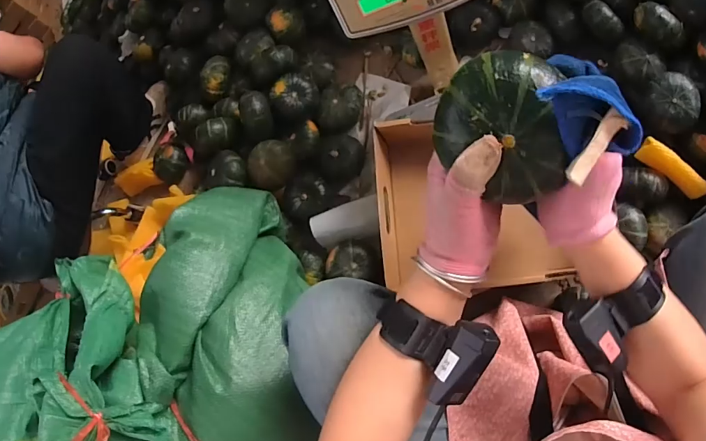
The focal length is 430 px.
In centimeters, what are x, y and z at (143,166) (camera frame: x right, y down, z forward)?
(-51.0, -13.0, 94.2)

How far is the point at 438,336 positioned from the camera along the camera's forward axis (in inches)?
12.37

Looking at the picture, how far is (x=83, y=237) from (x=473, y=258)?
864 mm

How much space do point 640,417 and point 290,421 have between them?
1.433 feet

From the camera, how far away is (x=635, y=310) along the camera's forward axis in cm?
27.1

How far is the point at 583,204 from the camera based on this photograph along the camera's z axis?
0.262 m

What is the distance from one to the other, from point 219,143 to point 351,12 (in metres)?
0.408

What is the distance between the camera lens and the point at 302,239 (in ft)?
2.783

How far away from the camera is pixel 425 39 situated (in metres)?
0.660

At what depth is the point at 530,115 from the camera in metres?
0.242

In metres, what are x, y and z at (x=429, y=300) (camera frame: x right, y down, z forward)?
(0.057, 0.060, 0.314)

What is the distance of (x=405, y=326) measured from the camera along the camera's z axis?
0.316 metres

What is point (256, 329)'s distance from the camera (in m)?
0.570

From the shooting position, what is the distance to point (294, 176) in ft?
2.658

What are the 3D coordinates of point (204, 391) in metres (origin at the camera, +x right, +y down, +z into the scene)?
(-0.203, 0.223, 0.512)
